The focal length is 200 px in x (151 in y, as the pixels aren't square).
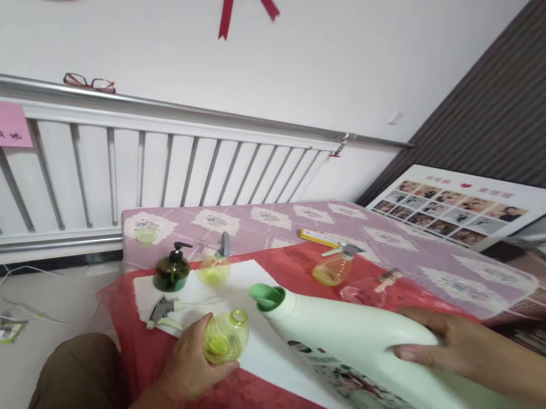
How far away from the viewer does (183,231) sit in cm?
69.1

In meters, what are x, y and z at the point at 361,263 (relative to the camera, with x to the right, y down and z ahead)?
(0.296, 0.281, 0.882)

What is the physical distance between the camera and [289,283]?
652mm

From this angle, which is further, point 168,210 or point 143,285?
point 168,210

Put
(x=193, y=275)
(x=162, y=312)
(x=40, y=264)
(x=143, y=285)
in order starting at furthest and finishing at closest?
1. (x=40, y=264)
2. (x=193, y=275)
3. (x=143, y=285)
4. (x=162, y=312)

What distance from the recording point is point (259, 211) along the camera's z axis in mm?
1080

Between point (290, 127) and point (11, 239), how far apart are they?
1.337 m

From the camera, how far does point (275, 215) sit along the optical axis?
1082 millimetres

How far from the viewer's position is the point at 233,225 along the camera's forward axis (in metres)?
0.851

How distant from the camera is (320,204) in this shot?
1.444m

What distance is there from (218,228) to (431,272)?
32.08 inches

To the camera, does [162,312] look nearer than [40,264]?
Yes

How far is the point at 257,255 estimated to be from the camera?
711mm

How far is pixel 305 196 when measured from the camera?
4.716ft

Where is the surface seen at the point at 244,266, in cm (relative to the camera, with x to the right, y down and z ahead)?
(-8.4, 25.1, 62.2)

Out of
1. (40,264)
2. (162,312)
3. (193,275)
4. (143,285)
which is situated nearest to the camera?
(162,312)

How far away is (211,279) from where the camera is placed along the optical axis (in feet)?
1.687

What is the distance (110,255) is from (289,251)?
965 millimetres

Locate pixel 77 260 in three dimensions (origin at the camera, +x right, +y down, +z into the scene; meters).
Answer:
(-0.967, 0.389, 0.762)

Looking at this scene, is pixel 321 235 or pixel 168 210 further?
pixel 321 235

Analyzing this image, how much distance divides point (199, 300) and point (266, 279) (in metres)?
0.215

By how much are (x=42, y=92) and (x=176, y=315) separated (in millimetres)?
809

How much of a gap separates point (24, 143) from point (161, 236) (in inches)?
21.06
